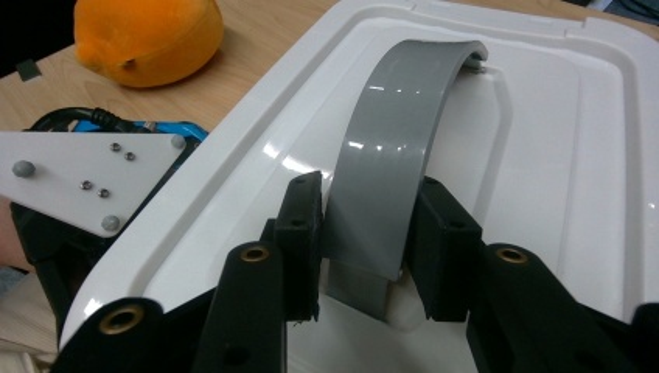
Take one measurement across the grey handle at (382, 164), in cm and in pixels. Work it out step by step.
Physical size ≈ 2.4 cm
Endpoints: (340, 149), (422, 179)
Apparent size = sqrt((422 - 340)^2 + (179 - 149)^2) = 87 px
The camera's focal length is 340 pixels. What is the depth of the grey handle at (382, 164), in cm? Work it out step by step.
Depth = focal length * physical size / apparent size = 340 * 2.4 / 87 = 9.4 cm
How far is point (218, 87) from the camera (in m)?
0.373
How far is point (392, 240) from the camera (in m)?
0.088
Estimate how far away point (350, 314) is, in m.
0.096
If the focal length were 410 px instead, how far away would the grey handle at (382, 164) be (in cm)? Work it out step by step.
Depth = focal length * physical size / apparent size = 410 * 2.4 / 87 = 11.3 cm
